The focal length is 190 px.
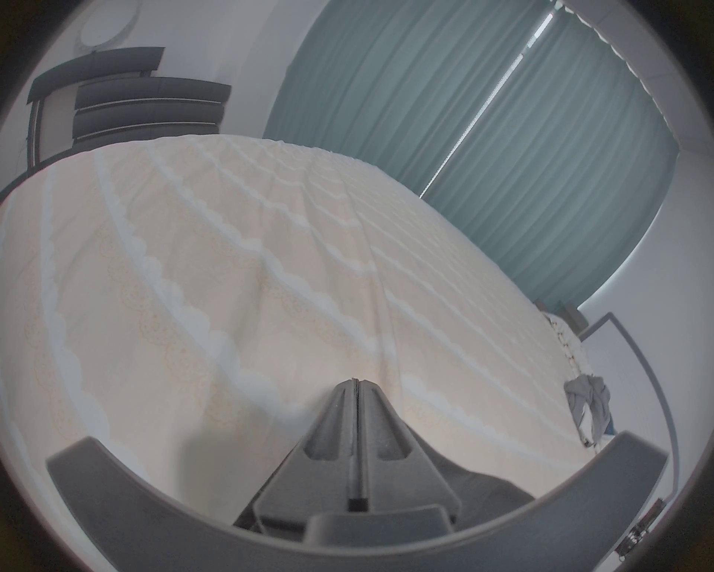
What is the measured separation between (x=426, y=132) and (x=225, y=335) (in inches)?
66.17

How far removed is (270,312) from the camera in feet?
0.399

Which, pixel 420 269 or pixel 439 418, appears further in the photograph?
pixel 420 269

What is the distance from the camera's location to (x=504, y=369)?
0.232m

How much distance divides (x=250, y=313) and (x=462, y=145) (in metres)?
1.652

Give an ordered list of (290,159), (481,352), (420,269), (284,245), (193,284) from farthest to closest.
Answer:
(290,159) > (420,269) > (481,352) > (284,245) > (193,284)

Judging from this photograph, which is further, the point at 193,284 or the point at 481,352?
the point at 481,352

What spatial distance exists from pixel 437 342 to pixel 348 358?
0.367 ft

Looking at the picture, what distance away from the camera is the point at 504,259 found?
130.2 cm

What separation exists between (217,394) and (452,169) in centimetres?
164.6

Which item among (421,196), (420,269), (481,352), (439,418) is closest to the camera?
(439,418)

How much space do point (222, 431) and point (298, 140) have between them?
2208 millimetres

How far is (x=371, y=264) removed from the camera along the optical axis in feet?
0.688

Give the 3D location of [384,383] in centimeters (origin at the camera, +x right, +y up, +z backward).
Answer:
(2.0, -6.8, -12.7)

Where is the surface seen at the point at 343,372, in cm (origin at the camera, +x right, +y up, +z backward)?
(-0.9, -5.6, -12.0)

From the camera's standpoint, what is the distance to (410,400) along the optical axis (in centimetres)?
13.0

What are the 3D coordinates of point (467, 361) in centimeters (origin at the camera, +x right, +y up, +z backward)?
(13.1, -8.7, -20.0)

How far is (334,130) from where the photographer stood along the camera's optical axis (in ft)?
4.609

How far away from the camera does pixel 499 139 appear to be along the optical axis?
953mm

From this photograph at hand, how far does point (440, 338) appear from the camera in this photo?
20.0 centimetres

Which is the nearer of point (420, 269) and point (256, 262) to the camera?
point (256, 262)

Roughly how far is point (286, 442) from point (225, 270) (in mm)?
117

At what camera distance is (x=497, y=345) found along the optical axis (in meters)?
0.269
